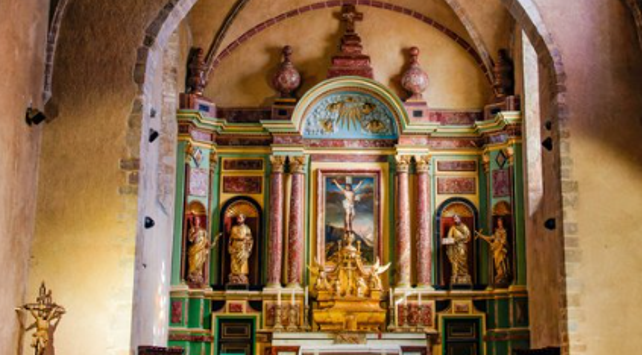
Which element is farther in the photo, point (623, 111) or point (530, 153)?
point (530, 153)

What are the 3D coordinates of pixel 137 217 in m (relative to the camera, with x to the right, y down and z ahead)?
(-2.53, 0.55, 14.77)

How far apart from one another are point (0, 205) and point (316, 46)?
1015cm

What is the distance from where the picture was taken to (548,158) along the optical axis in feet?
51.8

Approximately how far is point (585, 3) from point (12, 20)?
805 centimetres

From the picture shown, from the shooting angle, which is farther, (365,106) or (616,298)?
(365,106)

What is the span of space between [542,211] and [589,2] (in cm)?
417

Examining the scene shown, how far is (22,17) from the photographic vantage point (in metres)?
14.0

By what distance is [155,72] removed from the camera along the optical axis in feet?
52.3

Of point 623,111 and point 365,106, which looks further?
point 365,106

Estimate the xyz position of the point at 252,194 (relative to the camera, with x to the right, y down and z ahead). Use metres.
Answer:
(-1.41, 0.36, 21.92)

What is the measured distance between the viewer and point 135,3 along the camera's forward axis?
603 inches

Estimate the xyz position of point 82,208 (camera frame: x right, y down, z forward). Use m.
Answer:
(-3.27, 0.42, 14.75)

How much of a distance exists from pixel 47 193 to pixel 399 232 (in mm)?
8561

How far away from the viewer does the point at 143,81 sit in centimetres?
1503

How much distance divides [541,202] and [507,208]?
97.6 inches

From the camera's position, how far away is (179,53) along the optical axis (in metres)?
20.5

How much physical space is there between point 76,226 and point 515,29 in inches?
390

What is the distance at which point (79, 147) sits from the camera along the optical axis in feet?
49.0

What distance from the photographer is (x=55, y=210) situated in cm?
1478

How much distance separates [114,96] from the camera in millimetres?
15011
